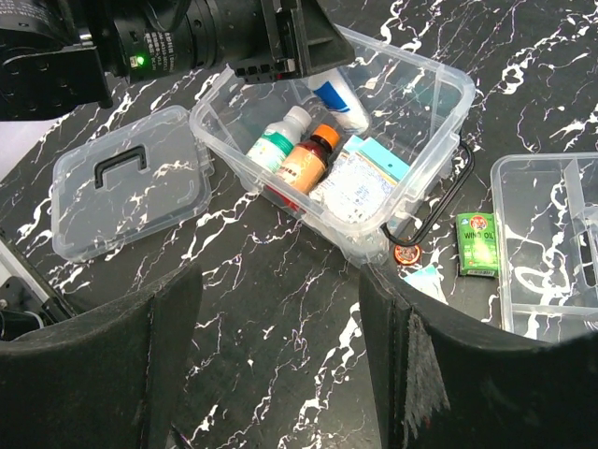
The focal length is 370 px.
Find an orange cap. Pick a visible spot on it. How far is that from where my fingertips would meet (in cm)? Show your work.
Where the fingertips would meet: pixel (279, 269), depth ≈ 14.9 cm
Orange cap: pixel (322, 131), depth ≈ 41.0 cm
Forward = object depth - fingertip depth = 41.0 - 14.9 = 26.1 cm
Right of the fingertips ≈ 3.4 cm
Down from the fingertips ≈ -12.4 cm
Total distance = sqrt(forward^2 + right^2 + down^2) = sqrt(26.1^2 + 3.4^2 + (-12.4)^2) = 29.1 cm
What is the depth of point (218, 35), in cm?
25.9
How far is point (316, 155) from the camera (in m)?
0.396
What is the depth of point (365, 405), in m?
0.331
